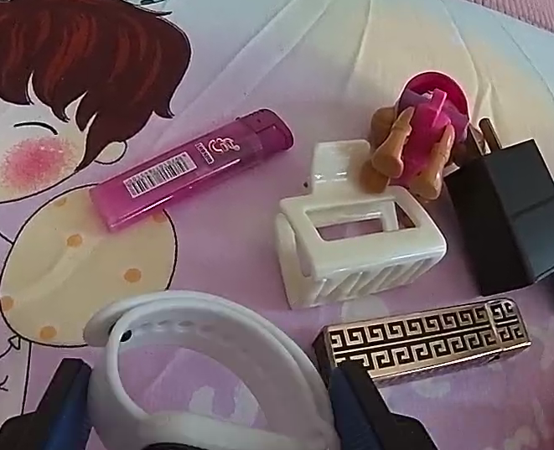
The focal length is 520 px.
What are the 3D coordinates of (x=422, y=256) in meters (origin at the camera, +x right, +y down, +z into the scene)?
(0.048, 0.010, 0.166)

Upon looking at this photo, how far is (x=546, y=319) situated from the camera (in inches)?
7.62

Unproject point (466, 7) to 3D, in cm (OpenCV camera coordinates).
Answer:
(13.9, -15.4, 32.7)

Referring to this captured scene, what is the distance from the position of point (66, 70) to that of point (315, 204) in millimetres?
130

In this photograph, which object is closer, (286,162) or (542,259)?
(542,259)

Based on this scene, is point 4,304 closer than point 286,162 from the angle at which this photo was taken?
Yes

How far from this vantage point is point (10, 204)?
0.175m

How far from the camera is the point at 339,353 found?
15.7 centimetres

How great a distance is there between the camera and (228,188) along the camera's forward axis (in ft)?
0.646

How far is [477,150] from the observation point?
7.45 inches

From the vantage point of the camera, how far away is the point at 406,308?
184 mm

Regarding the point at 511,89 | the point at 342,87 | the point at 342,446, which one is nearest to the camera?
the point at 342,446

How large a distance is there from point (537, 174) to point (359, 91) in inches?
3.71

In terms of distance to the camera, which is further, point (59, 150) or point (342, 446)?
point (59, 150)

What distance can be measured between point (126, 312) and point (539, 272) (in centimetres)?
14.5

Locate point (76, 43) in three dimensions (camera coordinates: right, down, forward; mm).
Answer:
(-94, -88, 223)

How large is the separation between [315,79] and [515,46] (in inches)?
6.45

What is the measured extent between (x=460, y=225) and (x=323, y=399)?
12.6 cm

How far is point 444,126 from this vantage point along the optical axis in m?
0.171

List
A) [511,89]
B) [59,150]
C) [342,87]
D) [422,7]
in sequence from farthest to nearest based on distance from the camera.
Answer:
1. [422,7]
2. [511,89]
3. [342,87]
4. [59,150]

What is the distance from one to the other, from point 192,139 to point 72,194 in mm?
53

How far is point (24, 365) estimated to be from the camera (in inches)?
5.70

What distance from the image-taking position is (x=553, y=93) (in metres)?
0.283
